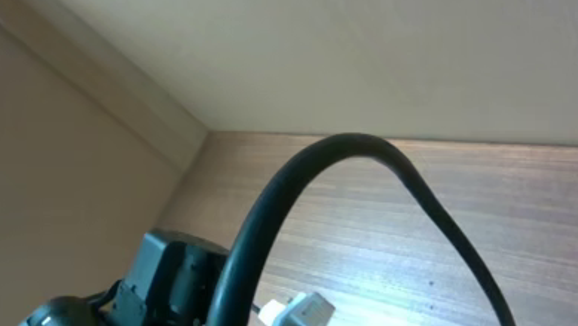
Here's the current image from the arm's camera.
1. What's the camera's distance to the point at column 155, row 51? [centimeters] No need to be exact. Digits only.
84
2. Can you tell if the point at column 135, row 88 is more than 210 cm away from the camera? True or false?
false
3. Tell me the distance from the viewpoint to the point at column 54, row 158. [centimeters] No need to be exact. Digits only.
85
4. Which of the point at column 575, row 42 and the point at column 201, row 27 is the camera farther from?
point at column 201, row 27
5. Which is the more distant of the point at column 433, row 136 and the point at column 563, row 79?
point at column 433, row 136
